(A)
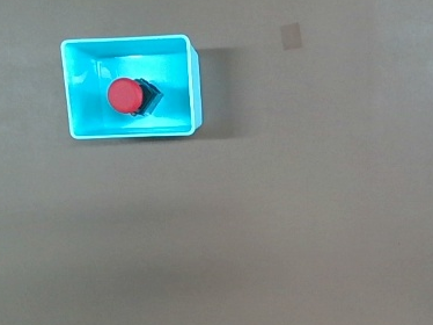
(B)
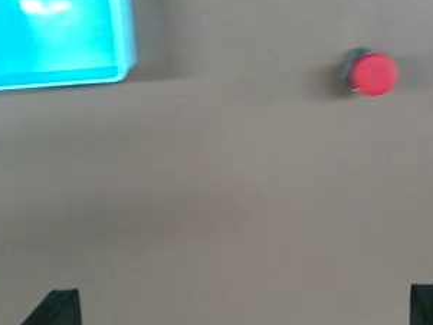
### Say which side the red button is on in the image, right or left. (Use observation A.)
left

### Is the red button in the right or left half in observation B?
right

